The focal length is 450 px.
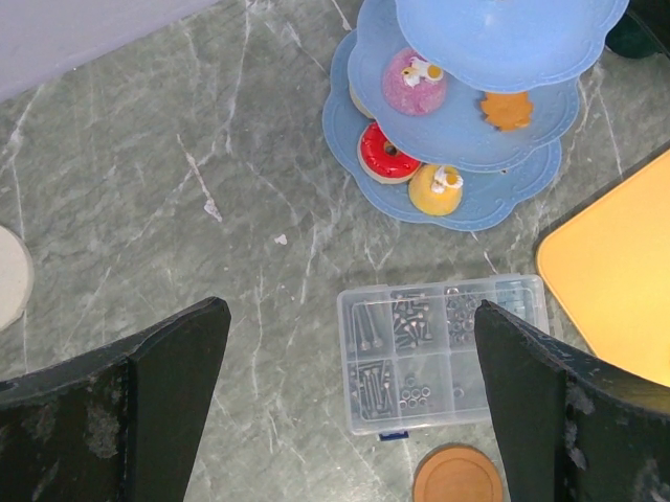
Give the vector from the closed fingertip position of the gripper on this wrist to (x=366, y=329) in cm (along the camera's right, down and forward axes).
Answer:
(2.6, 5.6, 27.9)

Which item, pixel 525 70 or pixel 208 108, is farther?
pixel 208 108

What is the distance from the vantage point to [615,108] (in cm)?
49.5

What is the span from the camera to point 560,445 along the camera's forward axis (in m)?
0.080

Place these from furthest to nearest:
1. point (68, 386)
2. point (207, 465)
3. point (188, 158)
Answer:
1. point (188, 158)
2. point (207, 465)
3. point (68, 386)

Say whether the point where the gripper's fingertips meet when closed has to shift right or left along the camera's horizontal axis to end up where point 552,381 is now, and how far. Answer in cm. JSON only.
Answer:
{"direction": "right", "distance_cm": 3.7}

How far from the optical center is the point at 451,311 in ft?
1.408

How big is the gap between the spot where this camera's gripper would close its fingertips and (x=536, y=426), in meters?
0.071

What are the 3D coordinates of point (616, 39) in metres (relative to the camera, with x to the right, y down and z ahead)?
(0.319, -0.241, 0.487)

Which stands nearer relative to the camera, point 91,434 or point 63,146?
point 91,434

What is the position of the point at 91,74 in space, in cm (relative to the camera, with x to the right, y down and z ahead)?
(-25.9, -18.8, 49.9)

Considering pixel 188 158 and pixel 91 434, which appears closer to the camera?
pixel 91 434

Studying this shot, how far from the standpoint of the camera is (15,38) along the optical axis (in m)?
0.445

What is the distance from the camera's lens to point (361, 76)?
37.9 centimetres

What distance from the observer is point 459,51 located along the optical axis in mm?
284

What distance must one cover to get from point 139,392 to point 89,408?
0.054ft

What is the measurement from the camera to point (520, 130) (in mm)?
375

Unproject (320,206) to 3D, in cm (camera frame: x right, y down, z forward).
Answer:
(-1.4, -4.7, 48.1)

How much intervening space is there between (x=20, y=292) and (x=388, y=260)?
14.41 inches

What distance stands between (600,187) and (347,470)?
0.407 metres

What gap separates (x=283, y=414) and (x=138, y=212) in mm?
254

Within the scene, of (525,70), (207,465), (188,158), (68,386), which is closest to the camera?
(68,386)

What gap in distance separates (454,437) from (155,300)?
0.334m

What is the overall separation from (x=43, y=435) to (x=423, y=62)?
35.6cm

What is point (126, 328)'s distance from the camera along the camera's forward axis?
0.465 meters

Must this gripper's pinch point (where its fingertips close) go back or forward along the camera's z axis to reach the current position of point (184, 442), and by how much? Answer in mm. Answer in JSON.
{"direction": "back", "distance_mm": 32}

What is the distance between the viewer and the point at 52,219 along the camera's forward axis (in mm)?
480
